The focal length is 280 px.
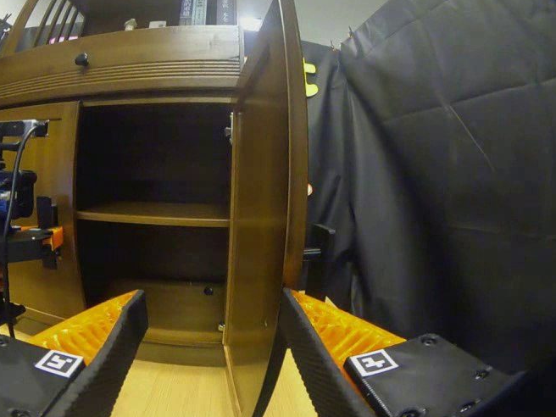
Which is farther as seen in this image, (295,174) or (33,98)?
(33,98)

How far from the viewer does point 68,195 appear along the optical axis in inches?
14.14

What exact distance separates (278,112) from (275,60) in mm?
40

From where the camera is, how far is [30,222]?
0.339 metres

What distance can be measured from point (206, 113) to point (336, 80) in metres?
1.126

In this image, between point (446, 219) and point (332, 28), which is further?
point (332, 28)

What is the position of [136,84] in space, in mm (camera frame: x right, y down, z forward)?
(-225, -231, 359)

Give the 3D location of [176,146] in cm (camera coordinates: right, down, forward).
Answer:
(-27.7, -19.5, 69.9)

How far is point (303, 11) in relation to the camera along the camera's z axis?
1.306m

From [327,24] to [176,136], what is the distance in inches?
55.76

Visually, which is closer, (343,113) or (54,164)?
(54,164)

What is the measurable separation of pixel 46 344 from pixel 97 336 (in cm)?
2.3

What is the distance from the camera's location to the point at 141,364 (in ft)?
1.510

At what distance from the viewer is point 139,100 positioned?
373 mm

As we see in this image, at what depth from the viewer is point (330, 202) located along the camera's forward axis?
1.331 meters

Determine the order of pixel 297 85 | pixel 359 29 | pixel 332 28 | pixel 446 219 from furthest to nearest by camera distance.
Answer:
pixel 332 28 > pixel 359 29 > pixel 446 219 > pixel 297 85

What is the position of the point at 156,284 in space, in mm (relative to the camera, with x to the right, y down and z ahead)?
(-331, 254, 695)

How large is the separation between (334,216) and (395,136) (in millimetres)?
558

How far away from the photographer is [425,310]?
75.6cm

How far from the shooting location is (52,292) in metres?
0.374

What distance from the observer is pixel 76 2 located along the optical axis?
0.479 meters

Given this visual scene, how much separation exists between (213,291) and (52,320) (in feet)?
1.381

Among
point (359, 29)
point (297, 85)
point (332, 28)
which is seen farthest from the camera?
point (332, 28)
